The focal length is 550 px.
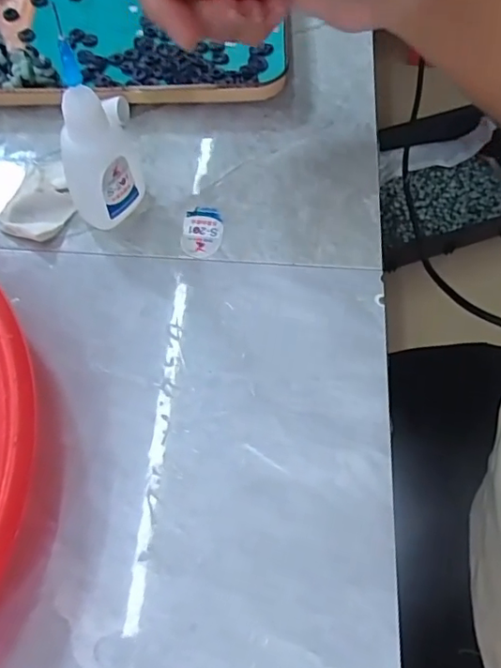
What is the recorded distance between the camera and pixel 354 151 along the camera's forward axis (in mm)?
284

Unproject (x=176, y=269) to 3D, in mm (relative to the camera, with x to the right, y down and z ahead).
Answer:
(-34, -30, 254)

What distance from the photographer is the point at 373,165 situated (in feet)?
0.921

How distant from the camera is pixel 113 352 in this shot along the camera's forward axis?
0.773ft

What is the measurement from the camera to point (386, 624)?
190mm

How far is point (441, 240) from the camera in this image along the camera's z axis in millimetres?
1203

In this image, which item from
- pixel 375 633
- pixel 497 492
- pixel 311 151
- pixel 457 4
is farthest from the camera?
pixel 497 492

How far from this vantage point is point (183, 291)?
24.8cm

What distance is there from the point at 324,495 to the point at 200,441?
52mm

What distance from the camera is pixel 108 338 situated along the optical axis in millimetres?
239

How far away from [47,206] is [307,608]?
0.206 metres

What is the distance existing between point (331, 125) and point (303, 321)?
0.119 metres

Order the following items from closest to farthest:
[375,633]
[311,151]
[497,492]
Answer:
[375,633] < [311,151] < [497,492]

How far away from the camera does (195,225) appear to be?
264 millimetres

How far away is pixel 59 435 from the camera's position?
8.59 inches

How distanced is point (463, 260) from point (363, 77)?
101.5cm

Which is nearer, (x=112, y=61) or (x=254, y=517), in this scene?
(x=254, y=517)

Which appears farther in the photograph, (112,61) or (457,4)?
(112,61)

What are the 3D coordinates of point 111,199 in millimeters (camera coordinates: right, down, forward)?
(-63, -61, 249)

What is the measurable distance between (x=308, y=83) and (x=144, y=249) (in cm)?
13.7

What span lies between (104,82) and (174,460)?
0.694 feet

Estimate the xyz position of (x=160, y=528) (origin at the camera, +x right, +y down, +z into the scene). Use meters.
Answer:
(-0.033, 0.071, 0.203)

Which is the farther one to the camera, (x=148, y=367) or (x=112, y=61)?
(x=112, y=61)
